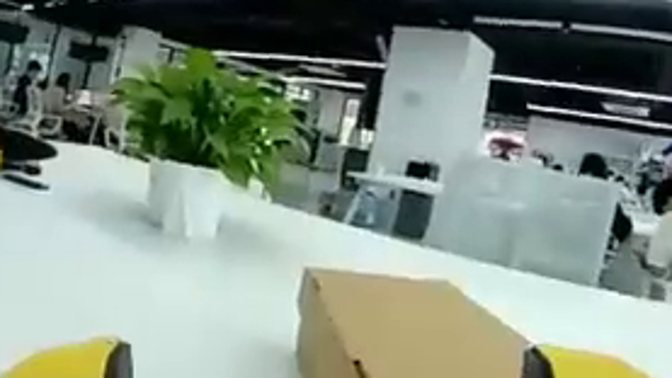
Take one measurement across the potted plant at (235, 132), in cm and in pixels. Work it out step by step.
True size: about 26.4 cm
Edges: (152, 159), (293, 115)
Apparent size = sqrt((293 - 152)^2 + (159 - 115)^2) = 148 px
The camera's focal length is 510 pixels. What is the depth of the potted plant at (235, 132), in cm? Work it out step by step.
Depth = focal length * true size / apparent size = 510 * 26.4 / 148 = 91.0 cm
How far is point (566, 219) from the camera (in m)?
1.08
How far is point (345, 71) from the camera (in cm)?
537.6
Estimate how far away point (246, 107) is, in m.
0.88
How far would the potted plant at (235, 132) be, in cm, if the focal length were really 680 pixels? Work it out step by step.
Depth = focal length * true size / apparent size = 680 * 26.4 / 148 = 121.3 cm
